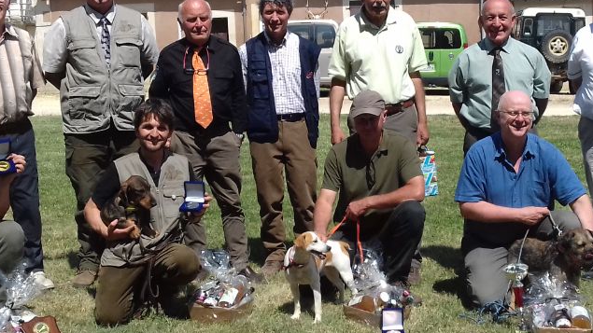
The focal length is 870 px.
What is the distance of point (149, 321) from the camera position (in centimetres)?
502

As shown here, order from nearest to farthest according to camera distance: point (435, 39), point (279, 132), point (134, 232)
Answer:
point (134, 232) → point (279, 132) → point (435, 39)

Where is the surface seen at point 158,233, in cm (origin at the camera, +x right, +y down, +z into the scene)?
(-79, 38, 507)

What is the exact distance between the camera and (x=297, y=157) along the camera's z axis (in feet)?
19.5

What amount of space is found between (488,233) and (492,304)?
50cm

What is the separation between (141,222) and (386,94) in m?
1.88

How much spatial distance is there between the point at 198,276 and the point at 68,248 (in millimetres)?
1842

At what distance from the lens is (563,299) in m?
4.59

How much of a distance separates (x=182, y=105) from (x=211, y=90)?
211 mm

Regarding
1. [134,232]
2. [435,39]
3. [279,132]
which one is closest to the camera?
[134,232]

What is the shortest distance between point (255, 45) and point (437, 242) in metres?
2.25

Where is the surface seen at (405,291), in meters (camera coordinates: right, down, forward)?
(0.64, 0.73, 5.11)

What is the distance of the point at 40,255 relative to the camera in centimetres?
596

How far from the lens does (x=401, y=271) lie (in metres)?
5.44

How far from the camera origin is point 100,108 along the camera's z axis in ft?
18.6

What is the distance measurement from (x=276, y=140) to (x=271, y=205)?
46cm

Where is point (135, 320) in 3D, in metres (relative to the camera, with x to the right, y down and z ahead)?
(-0.91, 0.87, 5.04)

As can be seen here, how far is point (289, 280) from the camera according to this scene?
4959 millimetres

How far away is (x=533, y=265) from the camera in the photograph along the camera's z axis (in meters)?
5.02

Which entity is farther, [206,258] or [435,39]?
[435,39]

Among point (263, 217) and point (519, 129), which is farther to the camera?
point (263, 217)

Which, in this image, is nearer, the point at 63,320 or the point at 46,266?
the point at 63,320

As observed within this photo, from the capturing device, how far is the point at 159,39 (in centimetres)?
2513
